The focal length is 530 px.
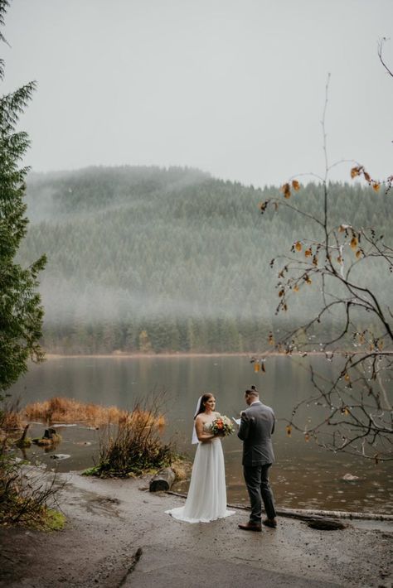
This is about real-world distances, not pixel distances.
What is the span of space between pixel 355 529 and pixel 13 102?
413 inches

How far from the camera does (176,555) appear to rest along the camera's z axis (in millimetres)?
7160

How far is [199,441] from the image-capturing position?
9.64 metres

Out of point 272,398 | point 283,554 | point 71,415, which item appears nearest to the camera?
point 283,554

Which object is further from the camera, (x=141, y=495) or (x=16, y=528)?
(x=141, y=495)

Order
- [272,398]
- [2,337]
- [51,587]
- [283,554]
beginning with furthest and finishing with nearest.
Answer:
1. [272,398]
2. [2,337]
3. [283,554]
4. [51,587]

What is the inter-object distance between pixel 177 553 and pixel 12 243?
21.2 ft

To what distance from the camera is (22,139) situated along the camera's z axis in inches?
451

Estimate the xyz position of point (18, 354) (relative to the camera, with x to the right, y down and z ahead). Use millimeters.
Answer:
(-3655, 1253, 10812)

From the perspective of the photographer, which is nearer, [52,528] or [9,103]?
[52,528]

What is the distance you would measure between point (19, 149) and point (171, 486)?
903 centimetres

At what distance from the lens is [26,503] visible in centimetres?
780

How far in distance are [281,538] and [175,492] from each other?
4.76 meters

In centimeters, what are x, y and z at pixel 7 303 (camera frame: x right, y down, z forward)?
(-378, 19, 1050)

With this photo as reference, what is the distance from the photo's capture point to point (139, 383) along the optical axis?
54.2 meters

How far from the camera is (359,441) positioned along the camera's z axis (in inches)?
921

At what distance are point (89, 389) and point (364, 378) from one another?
153 feet

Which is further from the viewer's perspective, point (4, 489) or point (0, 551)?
point (4, 489)

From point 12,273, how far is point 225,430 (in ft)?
16.4

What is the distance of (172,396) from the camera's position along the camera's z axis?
4128 centimetres

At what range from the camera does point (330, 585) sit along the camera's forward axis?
20.1ft

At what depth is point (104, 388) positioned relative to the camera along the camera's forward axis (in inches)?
1951

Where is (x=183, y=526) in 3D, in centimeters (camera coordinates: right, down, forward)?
(-22, 390, 883)
